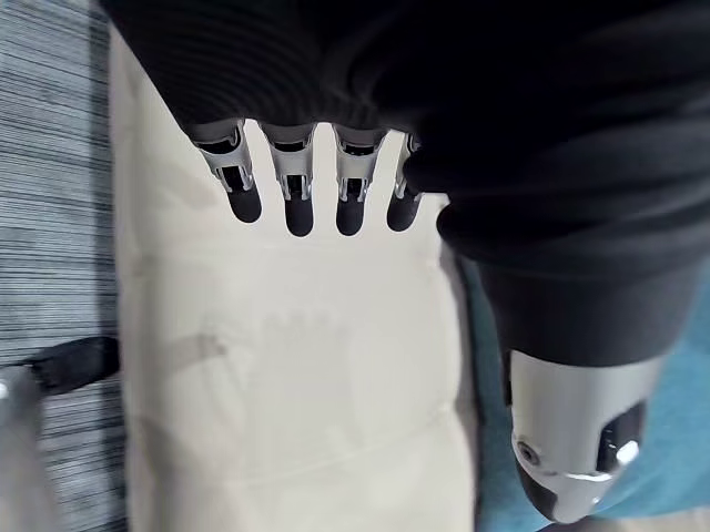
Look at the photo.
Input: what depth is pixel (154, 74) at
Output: 3.1 inches
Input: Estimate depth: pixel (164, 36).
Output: 2.6 inches
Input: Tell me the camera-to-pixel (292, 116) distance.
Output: 3.5 inches
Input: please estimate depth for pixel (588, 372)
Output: 2.6 inches
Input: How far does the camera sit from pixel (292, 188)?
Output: 5.9 inches
